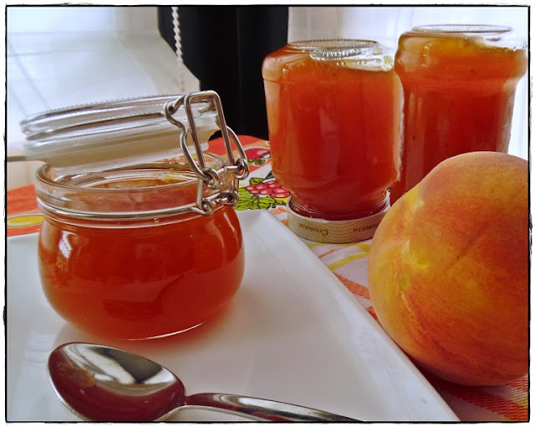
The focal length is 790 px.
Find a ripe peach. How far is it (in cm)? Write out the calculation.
Location: (458, 269)
Edges: (453, 381), (463, 154)
Size in pixels = √((463 - 453)² + (381 - 154)²) = 227 px
Actual size ≈ 7.5 cm
Depth = focal length × actual size / size in pixels = 790 × 7.5 / 227 = 26.1 cm
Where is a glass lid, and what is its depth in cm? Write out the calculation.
Location: (112, 133)
Edges: (23, 143), (216, 121)
Size in pixels = √((216 - 23)² + (143 - 121)²) = 194 px
Actual size ≈ 7.3 cm
Depth = focal length × actual size / size in pixels = 790 × 7.3 / 194 = 29.7 cm
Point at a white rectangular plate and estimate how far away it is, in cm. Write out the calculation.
Location: (237, 345)
Edges: (7, 325), (405, 355)
Size in pixels = √((405 - 7)² + (355 - 325)²) = 399 px
Actual size ≈ 15.1 cm
Depth = focal length × actual size / size in pixels = 790 × 15.1 / 399 = 29.9 cm
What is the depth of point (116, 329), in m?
0.297
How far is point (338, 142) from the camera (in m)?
0.393
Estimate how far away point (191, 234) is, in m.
0.296
